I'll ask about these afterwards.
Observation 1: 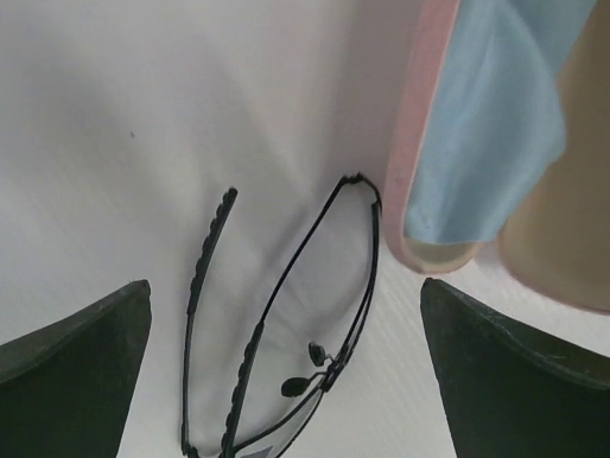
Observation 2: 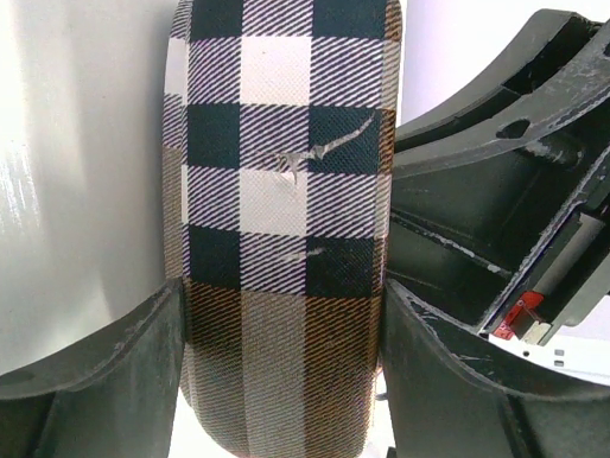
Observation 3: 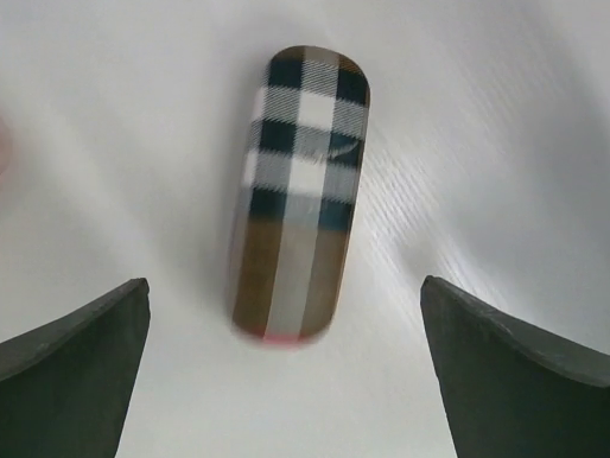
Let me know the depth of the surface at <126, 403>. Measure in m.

approx. 0.128 m

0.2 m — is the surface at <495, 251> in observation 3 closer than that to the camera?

no

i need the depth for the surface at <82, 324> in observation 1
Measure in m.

approx. 0.103 m

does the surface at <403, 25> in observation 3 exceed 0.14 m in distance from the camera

yes

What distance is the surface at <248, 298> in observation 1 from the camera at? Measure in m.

approx. 0.192 m

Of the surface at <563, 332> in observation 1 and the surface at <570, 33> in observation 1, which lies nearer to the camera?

the surface at <570, 33> in observation 1

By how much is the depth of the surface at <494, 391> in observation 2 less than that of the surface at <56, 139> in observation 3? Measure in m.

0.196 m

